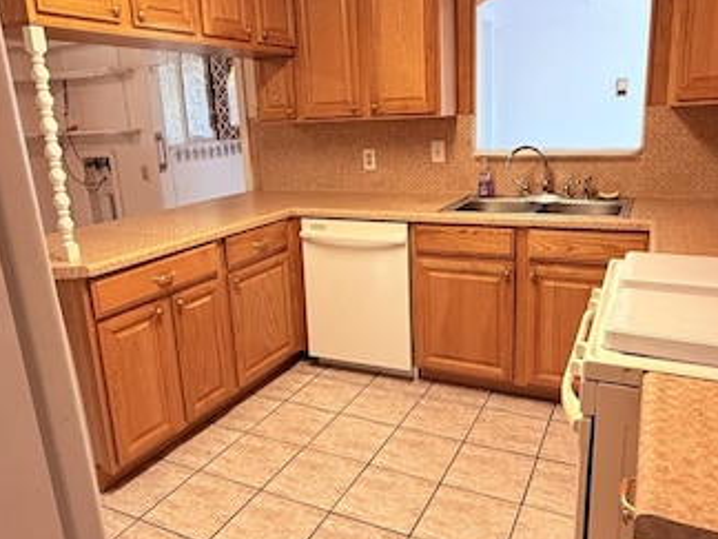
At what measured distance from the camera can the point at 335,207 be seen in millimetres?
2930

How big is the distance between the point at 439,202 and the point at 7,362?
2540mm

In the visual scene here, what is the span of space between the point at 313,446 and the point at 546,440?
0.96 metres

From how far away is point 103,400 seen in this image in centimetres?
208

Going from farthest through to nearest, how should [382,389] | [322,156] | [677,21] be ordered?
[322,156] > [382,389] > [677,21]

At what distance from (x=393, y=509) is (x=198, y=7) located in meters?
2.19

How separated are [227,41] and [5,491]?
2.43 meters

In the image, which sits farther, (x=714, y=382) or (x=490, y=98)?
(x=490, y=98)

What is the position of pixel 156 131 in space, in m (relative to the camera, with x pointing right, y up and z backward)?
(-1.47, 1.01, -4.15)

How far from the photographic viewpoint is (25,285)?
571 millimetres

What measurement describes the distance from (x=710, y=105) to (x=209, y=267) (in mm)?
2263

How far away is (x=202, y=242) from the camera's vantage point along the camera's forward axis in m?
2.41

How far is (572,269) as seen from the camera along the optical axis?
2.41 meters

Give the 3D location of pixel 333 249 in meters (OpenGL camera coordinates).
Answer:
(-0.13, 0.11, -2.88)

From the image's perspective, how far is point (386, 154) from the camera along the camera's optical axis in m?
3.27

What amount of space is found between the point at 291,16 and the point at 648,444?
9.33ft

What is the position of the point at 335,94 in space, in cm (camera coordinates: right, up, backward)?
(-12, 94, -304)

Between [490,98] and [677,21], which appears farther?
[490,98]

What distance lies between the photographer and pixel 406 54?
2.83m

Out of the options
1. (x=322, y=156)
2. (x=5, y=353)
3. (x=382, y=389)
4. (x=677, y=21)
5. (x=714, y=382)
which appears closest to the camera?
(x=5, y=353)

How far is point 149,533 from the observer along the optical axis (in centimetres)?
199

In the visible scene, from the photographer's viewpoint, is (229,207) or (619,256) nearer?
(619,256)

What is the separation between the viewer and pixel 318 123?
11.1 ft
